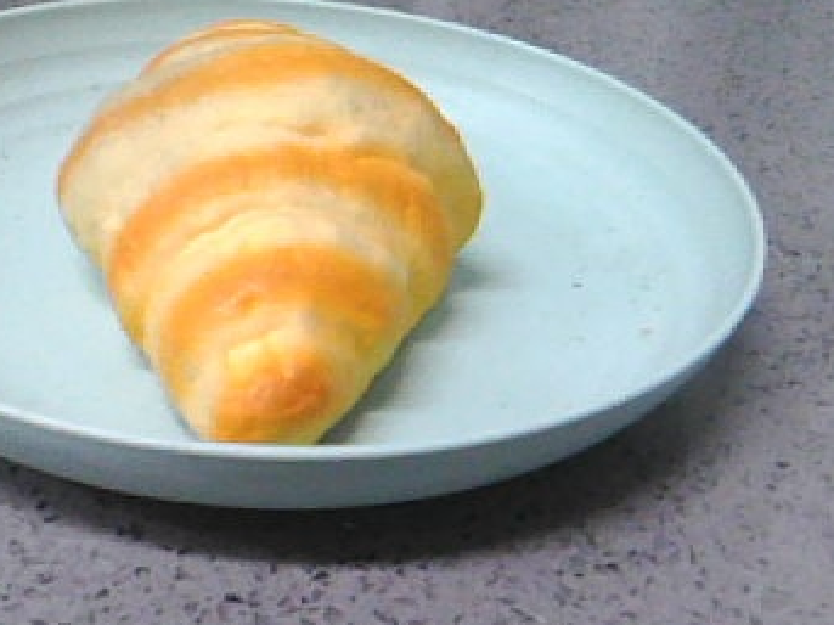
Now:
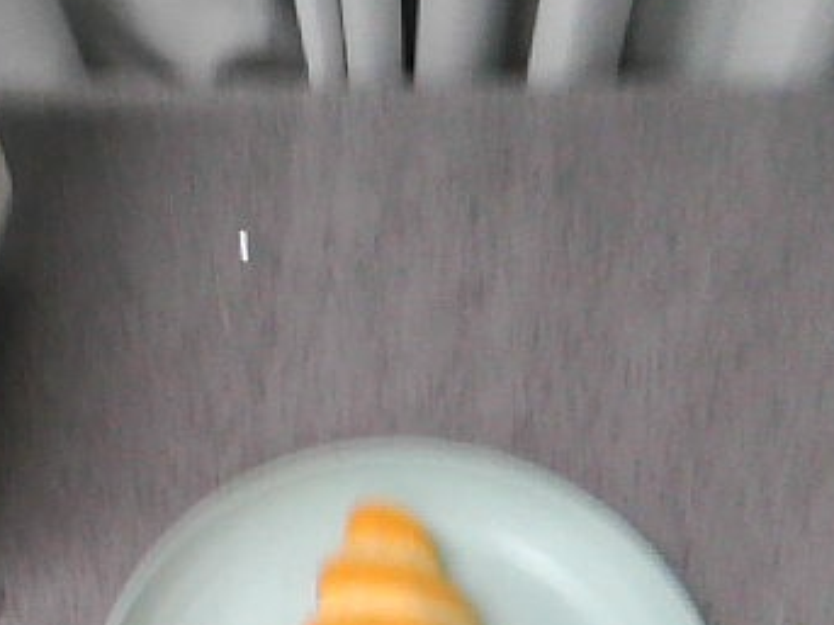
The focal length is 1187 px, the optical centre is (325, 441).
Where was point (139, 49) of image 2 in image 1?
out of view
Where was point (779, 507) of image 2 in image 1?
[758, 136]
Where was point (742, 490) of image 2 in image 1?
[711, 123]
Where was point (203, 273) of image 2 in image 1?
out of view
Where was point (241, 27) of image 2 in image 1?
out of view
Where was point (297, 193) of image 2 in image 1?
out of view
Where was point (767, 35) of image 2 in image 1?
out of view
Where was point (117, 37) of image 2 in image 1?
out of view
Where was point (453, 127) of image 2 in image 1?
out of view
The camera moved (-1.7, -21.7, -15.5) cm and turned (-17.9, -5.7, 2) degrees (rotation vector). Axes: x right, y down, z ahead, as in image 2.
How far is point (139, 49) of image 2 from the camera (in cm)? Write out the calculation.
In image 1: out of view, so can't triangulate
Estimated depth: about 61.9 cm
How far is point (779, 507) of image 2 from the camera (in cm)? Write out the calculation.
In image 1: (758, 136)
Lens distortion: small
With the camera's turn undone = (758, 136) rotated by (17.9, 5.7, -2) degrees = (957, -359)
Shift in y = -359 - 507 = -866 px
Pixels from centre = -359 - 441 = -800 px
Depth = (focal length * move down - pixels from centre * move ahead) / shift = (1187 * (-21.7) - (-800) * (-15.5)) / (-866) = (-25757.9 - 12400) / (-866) = -38157.9 / (-866) = 44.1 cm
